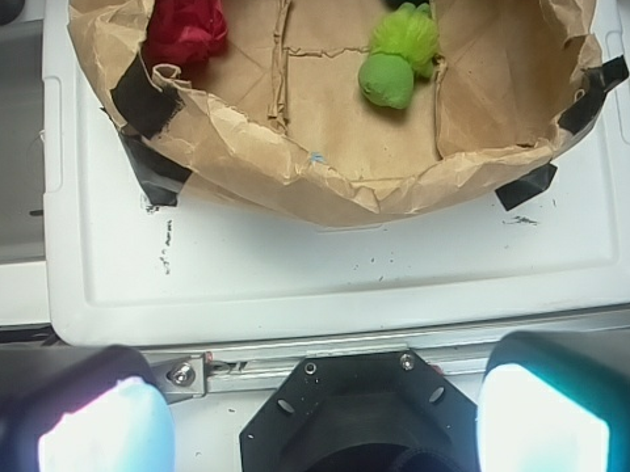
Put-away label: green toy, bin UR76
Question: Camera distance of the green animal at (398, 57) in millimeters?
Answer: The camera sees the green animal at (398, 57) at a depth of 265 millimetres.

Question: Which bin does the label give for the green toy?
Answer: The label gives bin UR76.

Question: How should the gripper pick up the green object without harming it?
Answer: Close gently around its body, since it looks soft, and lift it straight up.

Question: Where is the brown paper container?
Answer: It is on a white plastic surface, held with pieces of black tape.

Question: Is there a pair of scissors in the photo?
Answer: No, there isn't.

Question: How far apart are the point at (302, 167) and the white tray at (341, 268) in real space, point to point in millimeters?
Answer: The actual distance between the point at (302, 167) and the white tray at (341, 268) is close to 136 millimetres.

